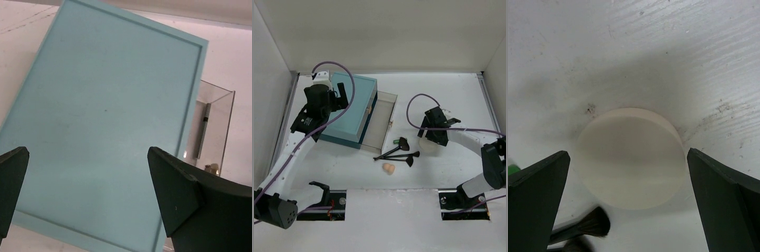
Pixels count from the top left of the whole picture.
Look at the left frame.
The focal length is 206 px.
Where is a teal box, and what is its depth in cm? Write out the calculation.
Pixel: (107, 120)
Edge pixels: (61, 241), (141, 16)
Span in pixels = √((141 - 61)² + (241 - 16)²) = 239 px
Physical span ≈ 32.1 cm
Depth = focal length × physical span / span in pixels = 206 × 32.1 / 239 = 27.7 cm
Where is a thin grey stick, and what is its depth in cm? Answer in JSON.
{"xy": [202, 131], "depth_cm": 45.0}
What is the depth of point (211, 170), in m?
0.381
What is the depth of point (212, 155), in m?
0.399
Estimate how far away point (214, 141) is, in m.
0.405
